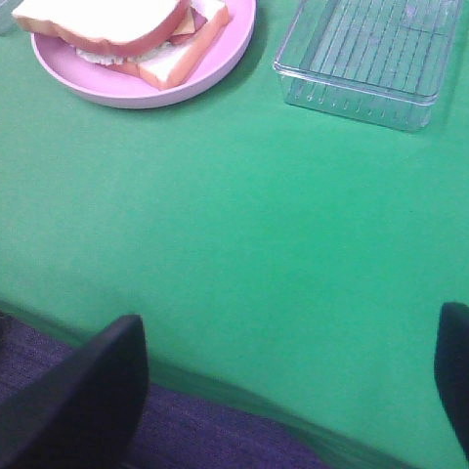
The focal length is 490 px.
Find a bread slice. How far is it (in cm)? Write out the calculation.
Position in the image: (123, 28)
Endpoints: (22, 28), (176, 28)
Size in the image = 176 − 22 = 154 px
Real size ≈ 13.9 cm
Distance from the camera = focal length × real size / size in the image = 490 × 13.9 / 154 = 44.2 cm
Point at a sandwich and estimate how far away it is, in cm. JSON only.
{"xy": [153, 41], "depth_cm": 41.9}
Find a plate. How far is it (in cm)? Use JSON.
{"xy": [100, 85], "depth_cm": 43.8}
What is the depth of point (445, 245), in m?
0.364
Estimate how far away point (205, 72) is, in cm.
44.5
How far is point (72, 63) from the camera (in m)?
0.444
